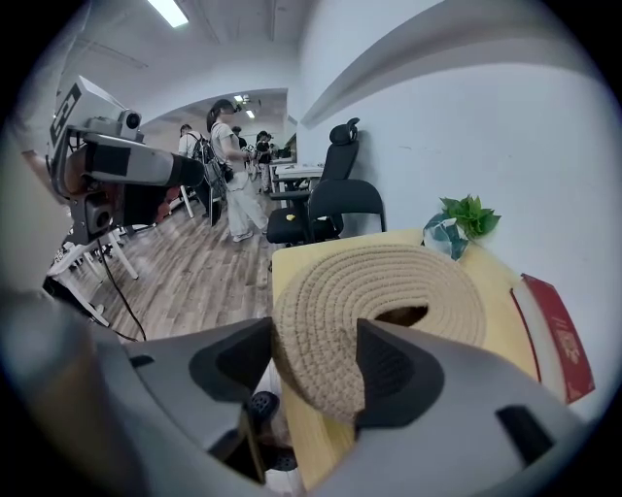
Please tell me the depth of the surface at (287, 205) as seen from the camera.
Around 1670 mm.

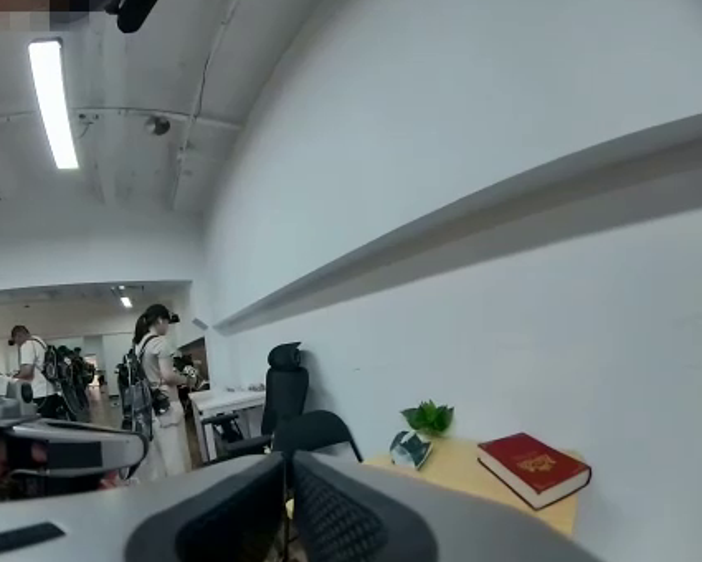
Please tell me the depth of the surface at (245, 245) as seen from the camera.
Around 1890 mm.

